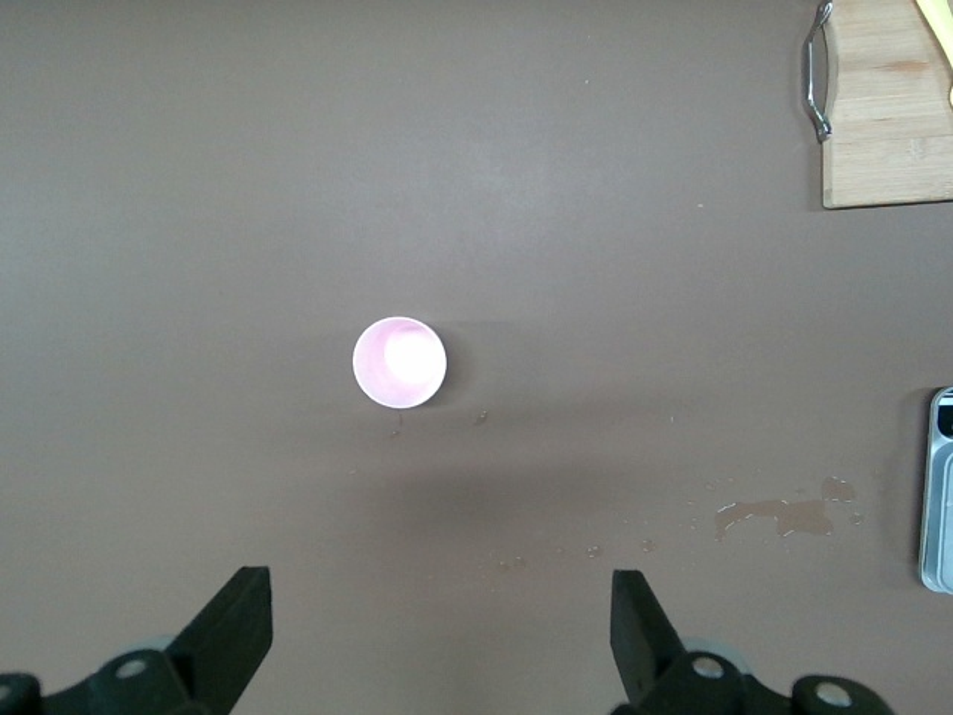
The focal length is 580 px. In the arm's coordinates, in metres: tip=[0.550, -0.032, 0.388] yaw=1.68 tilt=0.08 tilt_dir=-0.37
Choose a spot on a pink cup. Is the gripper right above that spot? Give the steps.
Pink cup: at (398, 353)
Spot straight below the gripper: (486, 361)
Offset right in the picture ≈ -0.082 m
Offset up in the picture ≈ 0.011 m
Picture right, in the arm's axes = (cos(yaw), sin(yaw)) = (cos(1.68), sin(1.68)) = (-0.109, 0.994)
Picture up, in the arm's axes = (-sin(yaw), cos(yaw)) = (-0.994, -0.109)
Move = offset right × picture right + offset up × picture up = -0.082 × (-0.109, 0.994) + 0.011 × (-0.994, -0.109) = (-0.002, -0.083) m
Target = tip + move = (0.550, -0.032) + (-0.002, -0.083) = (0.548, -0.115) m
Distance to move = √((-0.002)² + (-0.083)²) = 0.083 m
Lined up (within 0.02 m)? 0.083 ≥ 0.02, so no
